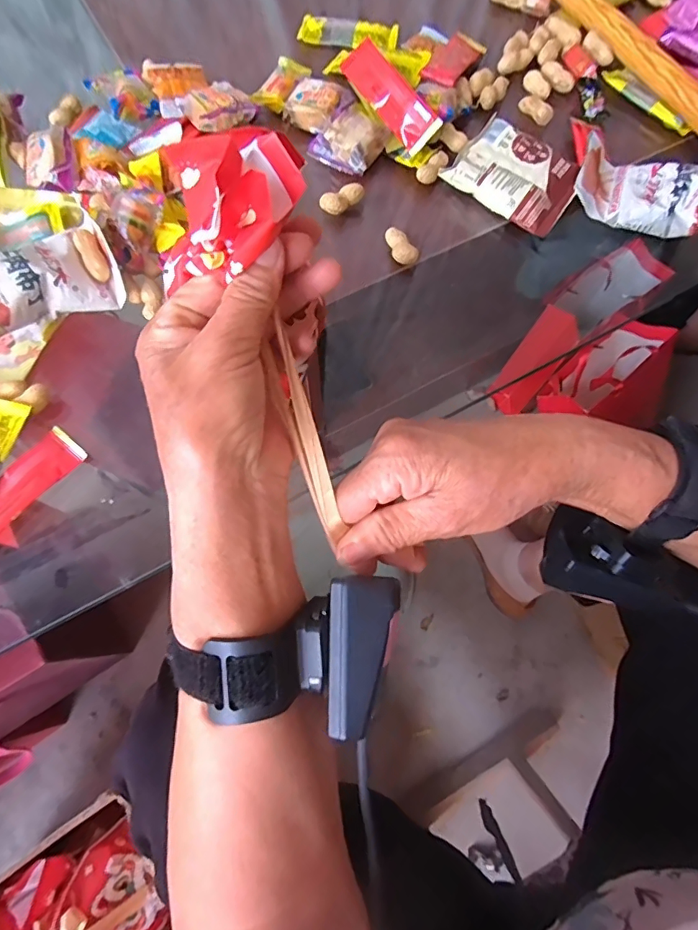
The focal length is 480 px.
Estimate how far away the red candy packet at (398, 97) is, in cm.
40.5
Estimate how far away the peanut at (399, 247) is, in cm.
38.3
